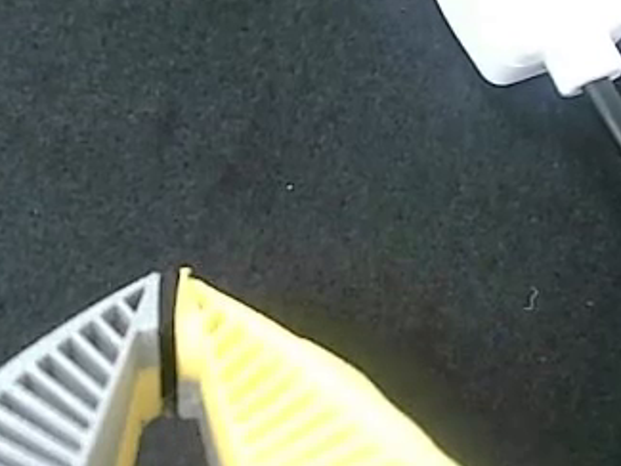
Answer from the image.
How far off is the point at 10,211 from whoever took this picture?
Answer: About 15.7 centimeters
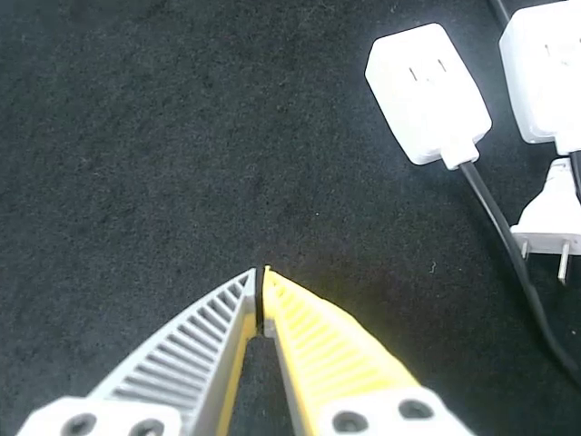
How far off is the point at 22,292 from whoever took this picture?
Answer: About 15.4 centimeters
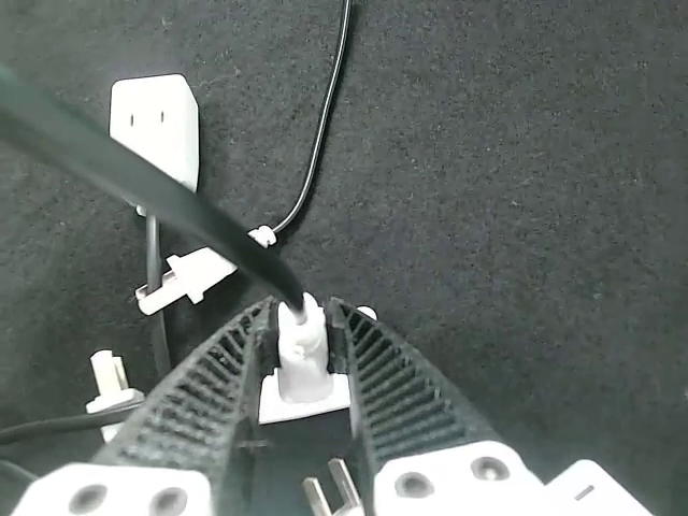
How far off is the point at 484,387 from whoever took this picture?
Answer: About 16.7 centimeters
